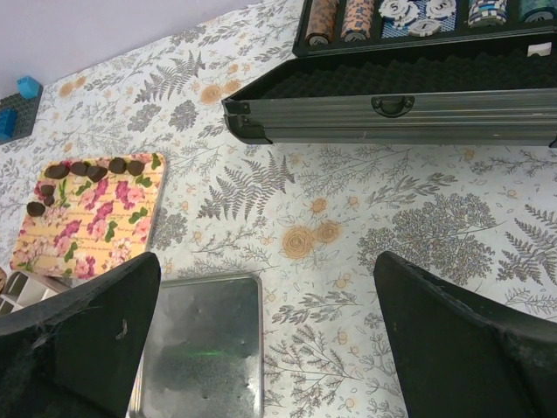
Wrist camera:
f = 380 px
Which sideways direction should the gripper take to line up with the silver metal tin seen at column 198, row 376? left
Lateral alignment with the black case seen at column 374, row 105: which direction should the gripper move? right
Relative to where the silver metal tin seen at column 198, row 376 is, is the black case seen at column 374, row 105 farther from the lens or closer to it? closer
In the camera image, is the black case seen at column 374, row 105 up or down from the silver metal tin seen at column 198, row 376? up
